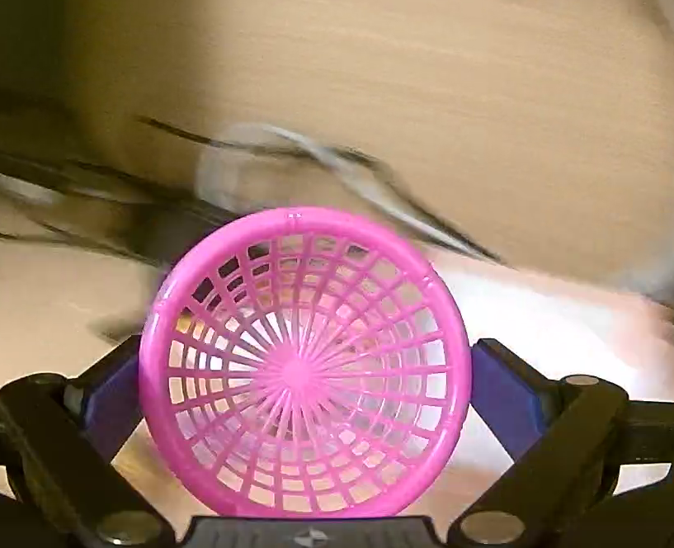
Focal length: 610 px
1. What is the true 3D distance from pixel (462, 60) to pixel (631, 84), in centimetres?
Approx. 13.1 centimetres
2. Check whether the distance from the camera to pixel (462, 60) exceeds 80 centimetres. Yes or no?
No
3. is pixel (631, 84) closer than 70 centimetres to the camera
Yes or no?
Yes
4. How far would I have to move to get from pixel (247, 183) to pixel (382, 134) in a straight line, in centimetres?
Approx. 13.6 centimetres
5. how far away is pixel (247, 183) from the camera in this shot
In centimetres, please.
Approx. 54.9 centimetres
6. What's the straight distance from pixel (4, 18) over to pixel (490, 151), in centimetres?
Approx. 38.1 centimetres
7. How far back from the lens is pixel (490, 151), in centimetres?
Approx. 46.8 centimetres
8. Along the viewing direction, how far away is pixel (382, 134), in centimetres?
Approx. 48.7 centimetres
